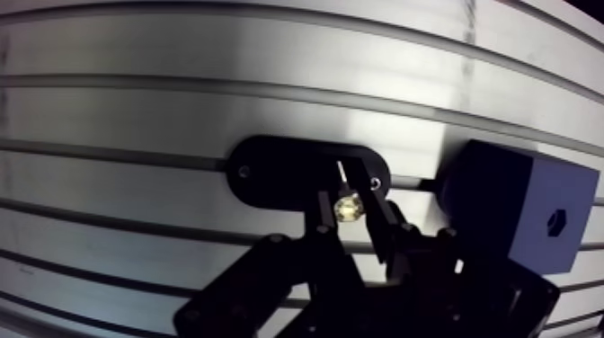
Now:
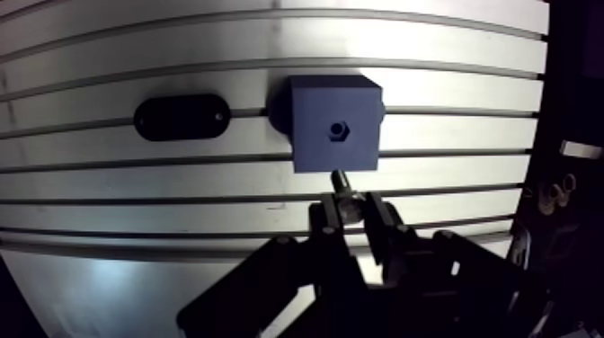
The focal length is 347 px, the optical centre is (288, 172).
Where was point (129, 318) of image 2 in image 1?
out of view
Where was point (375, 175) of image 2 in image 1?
hidden
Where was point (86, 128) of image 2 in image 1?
[129, 162]
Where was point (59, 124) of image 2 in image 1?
[81, 145]
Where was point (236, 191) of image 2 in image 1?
hidden
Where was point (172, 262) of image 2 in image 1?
out of view
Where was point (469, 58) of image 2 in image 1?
out of view
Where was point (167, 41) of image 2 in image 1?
[314, 47]
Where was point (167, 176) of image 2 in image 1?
hidden
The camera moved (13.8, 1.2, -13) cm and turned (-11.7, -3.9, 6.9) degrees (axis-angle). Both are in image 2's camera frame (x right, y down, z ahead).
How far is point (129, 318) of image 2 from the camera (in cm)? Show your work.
Match in image 1: out of view, so can't triangulate
Estimated depth ≈ 45.9 cm
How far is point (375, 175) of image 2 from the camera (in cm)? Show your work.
Match in image 1: hidden, so can't triangulate
Estimated depth ≈ 38.1 cm
